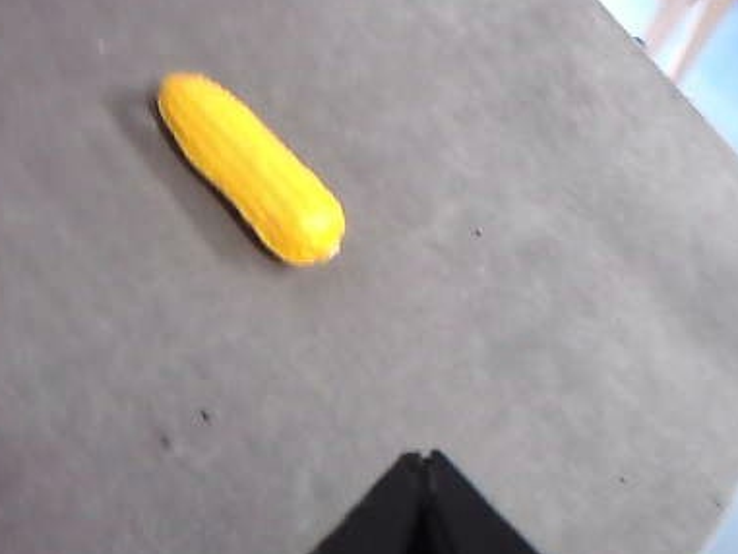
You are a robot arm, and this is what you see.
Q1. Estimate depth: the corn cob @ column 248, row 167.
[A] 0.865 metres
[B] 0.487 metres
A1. [B] 0.487 metres

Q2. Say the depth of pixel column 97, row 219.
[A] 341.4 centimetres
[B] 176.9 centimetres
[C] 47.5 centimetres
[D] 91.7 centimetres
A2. [C] 47.5 centimetres

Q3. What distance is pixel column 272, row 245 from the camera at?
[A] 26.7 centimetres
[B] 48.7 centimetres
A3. [B] 48.7 centimetres

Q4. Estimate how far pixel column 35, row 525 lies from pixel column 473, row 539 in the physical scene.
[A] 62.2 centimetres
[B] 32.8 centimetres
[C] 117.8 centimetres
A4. [B] 32.8 centimetres

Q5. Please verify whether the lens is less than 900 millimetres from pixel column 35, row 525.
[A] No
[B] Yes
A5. [B] Yes

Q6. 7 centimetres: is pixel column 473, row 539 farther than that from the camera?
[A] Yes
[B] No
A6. [A] Yes

